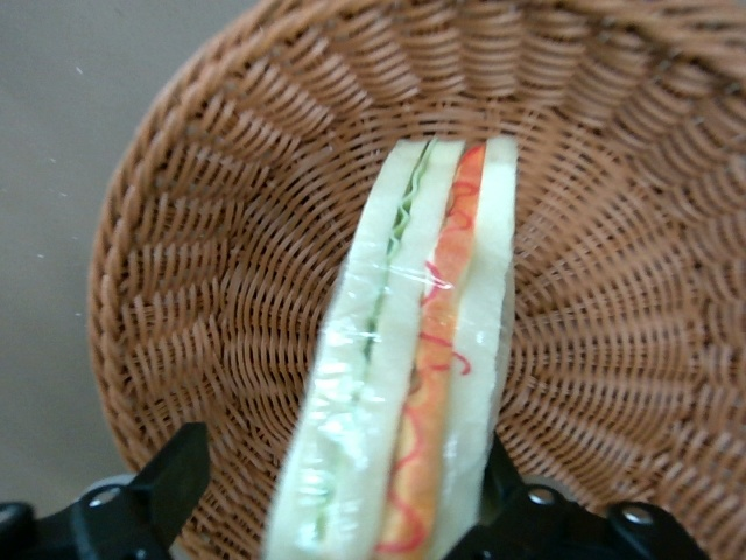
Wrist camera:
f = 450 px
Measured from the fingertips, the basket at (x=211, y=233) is 10.5 cm away.
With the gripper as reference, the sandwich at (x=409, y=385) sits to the right.
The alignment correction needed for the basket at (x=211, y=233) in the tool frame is 6.1 cm to the left and 6.8 cm up.
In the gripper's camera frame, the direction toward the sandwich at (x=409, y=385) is up.
